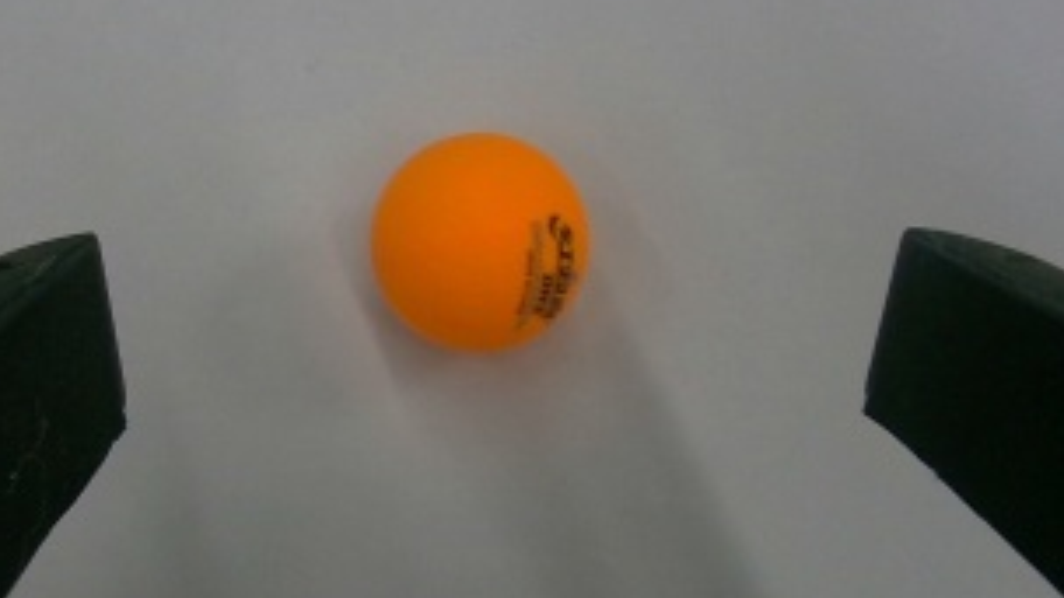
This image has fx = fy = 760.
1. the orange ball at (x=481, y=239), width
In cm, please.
4 cm
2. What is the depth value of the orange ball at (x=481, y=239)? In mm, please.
125 mm
